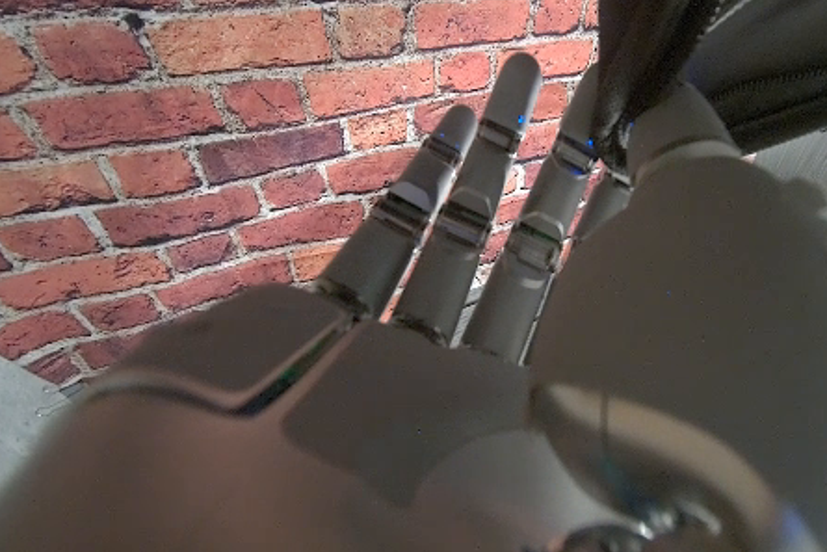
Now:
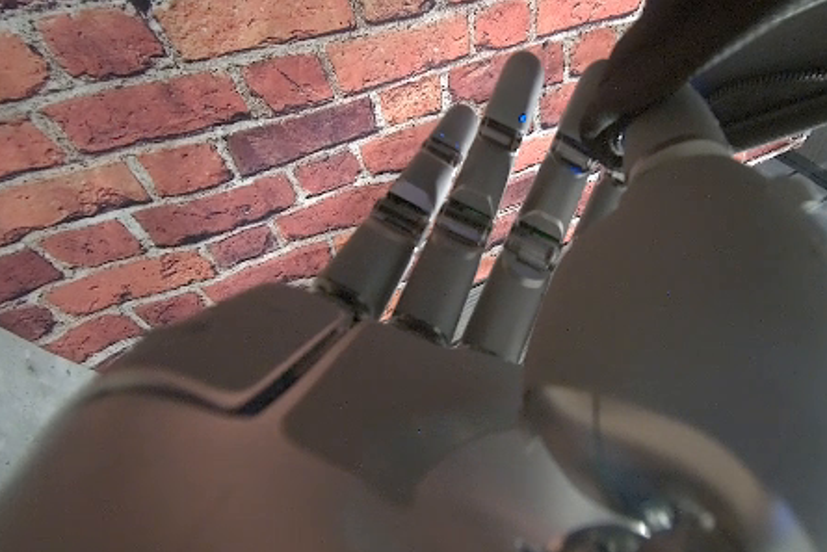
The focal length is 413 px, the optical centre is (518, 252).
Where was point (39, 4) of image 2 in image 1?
[38, 13]
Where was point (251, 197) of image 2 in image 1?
[216, 205]
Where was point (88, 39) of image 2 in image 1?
[79, 48]
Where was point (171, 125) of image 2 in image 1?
[147, 131]
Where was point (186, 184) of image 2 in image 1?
[153, 188]
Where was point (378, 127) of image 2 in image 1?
[345, 150]
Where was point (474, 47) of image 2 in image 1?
[439, 88]
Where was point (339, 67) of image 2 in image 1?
[313, 94]
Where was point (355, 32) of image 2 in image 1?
[331, 65]
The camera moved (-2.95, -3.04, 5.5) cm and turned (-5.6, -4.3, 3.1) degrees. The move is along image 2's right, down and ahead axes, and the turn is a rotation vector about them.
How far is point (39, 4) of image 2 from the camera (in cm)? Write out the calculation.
In image 1: (38, 13)
Lens distortion: small, but non-square pixels can throw off triangulation
Estimated depth ≈ 38.1 cm
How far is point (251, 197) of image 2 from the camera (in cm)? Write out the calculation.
In image 1: (216, 205)
Lens distortion: small
With the camera's turn undone = (216, 205) rotated by (5.6, 4.3, -3.1) degrees = (254, 182)
Disparity in y = 182 - 197 = -15 px
Pixels from centre = 182 - 252 = -70 px
Depth = (focal length × move down - pixels from centre × move ahead) / disparity = (413 × (-3.04) - (-70) × 5.5) / (-15) = (-1255.52 - (-385)) / (-15) = -870.52 / (-15) = 58.0 cm
